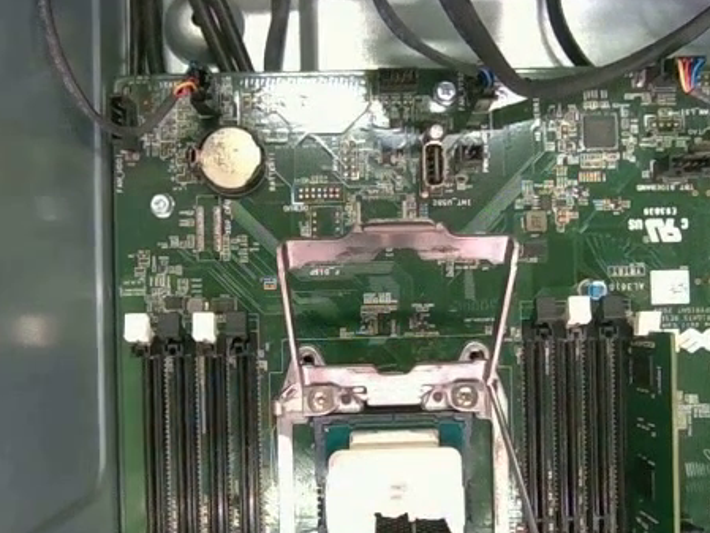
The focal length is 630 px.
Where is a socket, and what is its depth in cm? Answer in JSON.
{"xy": [380, 389], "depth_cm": 20.4}
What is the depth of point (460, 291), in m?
0.210
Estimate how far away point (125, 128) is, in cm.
19.3
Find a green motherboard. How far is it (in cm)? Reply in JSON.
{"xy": [615, 219], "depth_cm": 21.2}
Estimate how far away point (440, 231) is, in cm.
15.8
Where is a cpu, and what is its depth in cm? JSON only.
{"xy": [383, 491], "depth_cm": 20.0}
